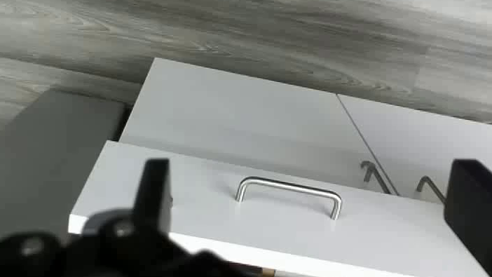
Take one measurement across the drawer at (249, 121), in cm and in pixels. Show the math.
Actual size ≈ 42.4 cm
Edges: (137, 100), (365, 144)
Apparent size = sqrt((365 - 137)^2 + (144 - 100)^2) = 232 px
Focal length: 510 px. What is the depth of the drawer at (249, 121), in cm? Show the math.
Distance from the camera = focal length * actual size / apparent size = 510 * 42.4 / 232 = 93.2 cm
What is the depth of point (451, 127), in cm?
111.7
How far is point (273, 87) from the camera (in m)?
1.15
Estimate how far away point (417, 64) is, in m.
1.27
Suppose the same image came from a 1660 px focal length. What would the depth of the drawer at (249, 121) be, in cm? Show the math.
Distance from the camera = focal length * actual size / apparent size = 1660 * 42.4 / 232 = 303.4 cm
